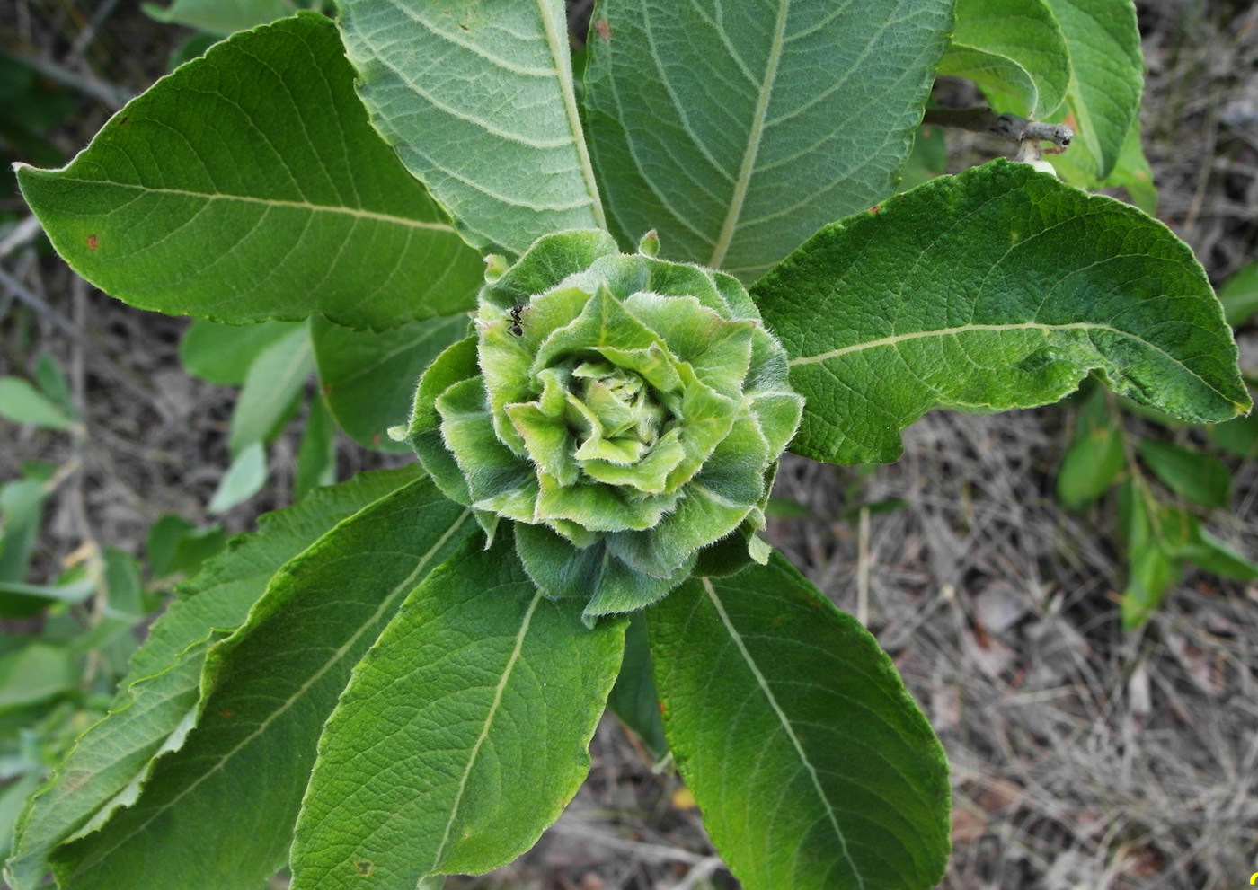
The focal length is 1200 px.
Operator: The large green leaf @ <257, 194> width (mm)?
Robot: I'd say 34 mm.
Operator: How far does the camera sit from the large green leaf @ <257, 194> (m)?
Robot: Depth: 0.136 m.
